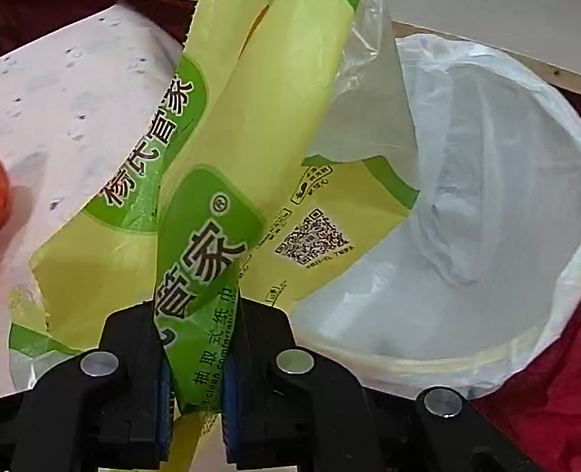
### Find the depth of the spot at pixel <267, 48>.
0.072 meters

### Find the depth of the spot at pixel <430, 174>.
0.409 meters

### Find the depth of the spot at pixel <434, 179>.
0.410 meters

